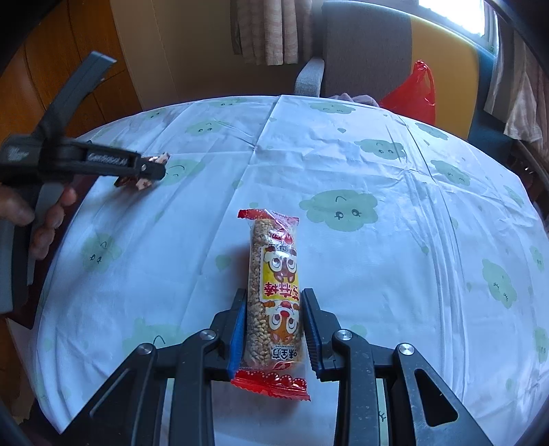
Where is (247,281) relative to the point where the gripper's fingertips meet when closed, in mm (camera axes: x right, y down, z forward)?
(-18, -9, 6)

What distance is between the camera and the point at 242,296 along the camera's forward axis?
0.110 metres

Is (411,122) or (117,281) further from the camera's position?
(411,122)

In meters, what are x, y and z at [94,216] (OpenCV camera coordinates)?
(-0.212, -0.028, 0.182)

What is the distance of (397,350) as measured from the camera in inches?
2.56

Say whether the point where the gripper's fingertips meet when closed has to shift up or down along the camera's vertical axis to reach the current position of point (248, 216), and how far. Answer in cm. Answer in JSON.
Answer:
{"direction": "up", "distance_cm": 5.1}

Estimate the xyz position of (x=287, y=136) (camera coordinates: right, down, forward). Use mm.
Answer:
(17, -122, 228)

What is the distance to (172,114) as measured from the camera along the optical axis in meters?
0.311

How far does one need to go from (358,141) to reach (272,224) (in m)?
0.175

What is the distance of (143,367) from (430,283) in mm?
177

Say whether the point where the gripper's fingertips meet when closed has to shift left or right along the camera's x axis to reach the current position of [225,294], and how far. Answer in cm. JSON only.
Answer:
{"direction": "left", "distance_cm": 3.2}

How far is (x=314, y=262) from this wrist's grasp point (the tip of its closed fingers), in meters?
0.036

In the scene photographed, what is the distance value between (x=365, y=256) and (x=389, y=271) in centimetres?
2.2

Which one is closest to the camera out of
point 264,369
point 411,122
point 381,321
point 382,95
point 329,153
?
point 264,369

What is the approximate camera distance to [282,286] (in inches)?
4.11

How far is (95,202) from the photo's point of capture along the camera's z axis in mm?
191

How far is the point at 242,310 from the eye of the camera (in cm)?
10.0

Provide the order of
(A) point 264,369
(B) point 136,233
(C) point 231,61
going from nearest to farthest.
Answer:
(A) point 264,369 → (B) point 136,233 → (C) point 231,61

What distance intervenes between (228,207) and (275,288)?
0.095m

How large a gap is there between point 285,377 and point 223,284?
0.073m

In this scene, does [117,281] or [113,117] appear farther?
[113,117]

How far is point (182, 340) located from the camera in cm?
11.3

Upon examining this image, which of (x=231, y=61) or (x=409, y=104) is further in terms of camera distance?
(x=231, y=61)

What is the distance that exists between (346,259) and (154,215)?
0.558 ft

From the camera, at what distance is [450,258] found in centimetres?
13.0

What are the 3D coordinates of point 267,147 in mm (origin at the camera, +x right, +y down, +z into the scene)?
(-7, -102, 218)

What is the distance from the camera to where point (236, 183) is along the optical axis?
0.189m
